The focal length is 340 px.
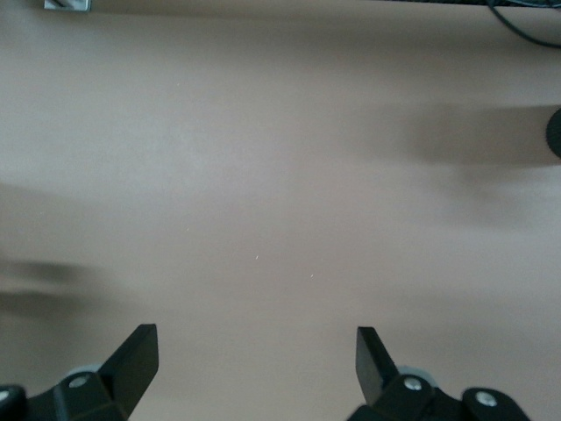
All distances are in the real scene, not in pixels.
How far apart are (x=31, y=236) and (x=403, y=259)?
2.206 ft

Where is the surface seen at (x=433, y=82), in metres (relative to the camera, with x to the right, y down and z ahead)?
(0.248, -0.212, 0.554)

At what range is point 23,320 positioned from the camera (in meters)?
0.628

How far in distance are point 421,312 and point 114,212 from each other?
562 mm

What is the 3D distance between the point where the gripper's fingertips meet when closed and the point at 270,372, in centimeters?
47.9

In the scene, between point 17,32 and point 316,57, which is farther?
point 17,32

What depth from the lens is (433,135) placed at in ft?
1.823

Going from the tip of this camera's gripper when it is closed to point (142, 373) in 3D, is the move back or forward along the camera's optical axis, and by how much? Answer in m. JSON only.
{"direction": "back", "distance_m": 0.029}

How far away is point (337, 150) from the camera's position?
1.871 ft

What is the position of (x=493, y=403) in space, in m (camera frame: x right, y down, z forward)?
(0.058, 0.053, 0.093)

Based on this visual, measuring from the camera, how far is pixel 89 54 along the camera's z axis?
0.607 m

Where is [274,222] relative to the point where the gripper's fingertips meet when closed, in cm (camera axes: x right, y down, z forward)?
(-0.3, -4.2, 41.9)

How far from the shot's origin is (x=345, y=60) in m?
0.566

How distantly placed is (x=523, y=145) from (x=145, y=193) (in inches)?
25.21

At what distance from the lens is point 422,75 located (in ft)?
1.822

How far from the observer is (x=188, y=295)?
59.9cm

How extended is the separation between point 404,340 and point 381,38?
1.663ft

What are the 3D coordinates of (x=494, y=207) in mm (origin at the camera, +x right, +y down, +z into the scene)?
(346, -7, 549)

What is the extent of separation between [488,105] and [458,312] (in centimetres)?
34.3

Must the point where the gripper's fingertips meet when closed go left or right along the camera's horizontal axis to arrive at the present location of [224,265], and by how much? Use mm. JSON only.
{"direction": "left", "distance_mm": 90}

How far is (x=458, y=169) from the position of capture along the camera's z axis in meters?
0.553

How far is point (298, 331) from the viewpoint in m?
0.583

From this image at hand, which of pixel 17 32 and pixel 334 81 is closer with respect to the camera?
pixel 334 81

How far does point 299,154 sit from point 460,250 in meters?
0.310

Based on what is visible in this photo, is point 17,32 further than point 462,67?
Yes
